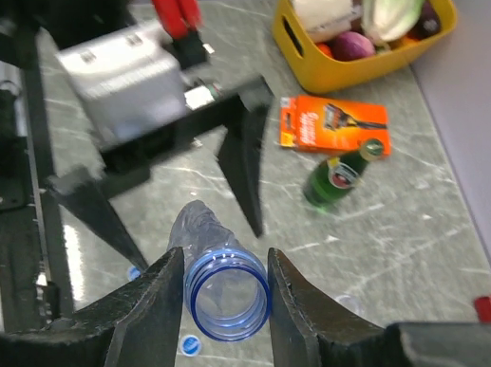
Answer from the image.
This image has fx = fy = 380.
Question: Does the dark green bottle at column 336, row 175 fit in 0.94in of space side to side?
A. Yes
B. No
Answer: B

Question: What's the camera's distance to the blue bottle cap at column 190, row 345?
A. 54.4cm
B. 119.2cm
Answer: A

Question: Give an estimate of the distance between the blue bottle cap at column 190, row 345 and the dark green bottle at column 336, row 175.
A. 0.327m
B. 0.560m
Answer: A

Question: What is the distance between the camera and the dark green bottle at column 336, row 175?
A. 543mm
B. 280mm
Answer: A

